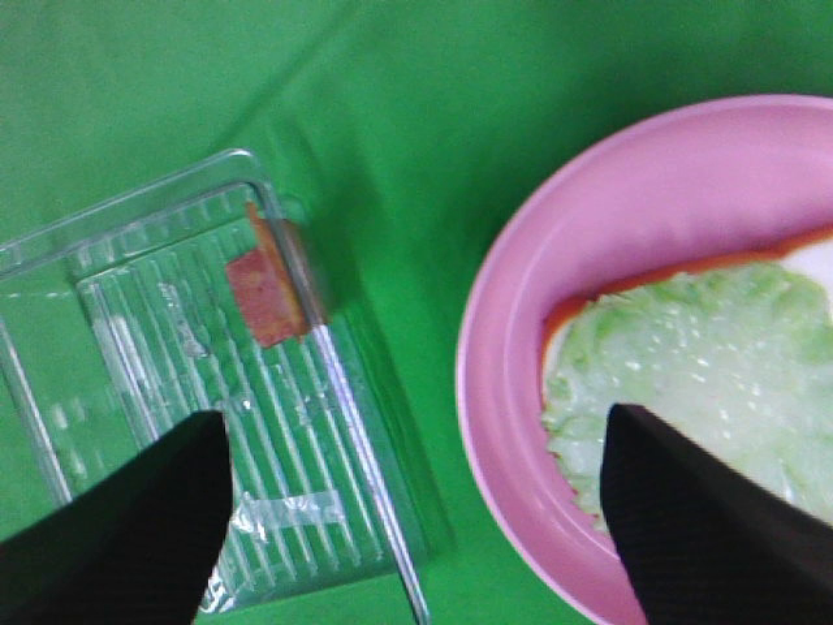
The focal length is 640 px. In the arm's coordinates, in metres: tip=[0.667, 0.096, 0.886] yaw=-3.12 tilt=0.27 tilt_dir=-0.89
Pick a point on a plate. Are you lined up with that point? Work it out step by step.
Plate: at (730, 175)
Where the gripper would land: (462, 320)
Gap right in the picture ≈ 0.095 m
Gap up in the picture ≈ 0.055 m
Picture right, in the arm's axes = (cos(yaw), sin(yaw)) = (cos(-3.12), sin(-3.12)) = (-1.000, -0.022)
Picture up, in the arm's axes = (-sin(yaw), cos(yaw)) = (0.022, -1.000)
Move = gap right × picture right + gap up × picture up = 0.095 × (-1.000, -0.022) + 0.055 × (0.022, -1.000) = (-0.094, -0.057) m
Goal = tip + move = (0.667, 0.096) + (-0.094, -0.057) = (0.573, 0.039) m
Distance to move = √((-0.094)² + (-0.057)²) = 0.110 m
Lined up (within 0.02 m)? 0.110 ≥ 0.02, so no
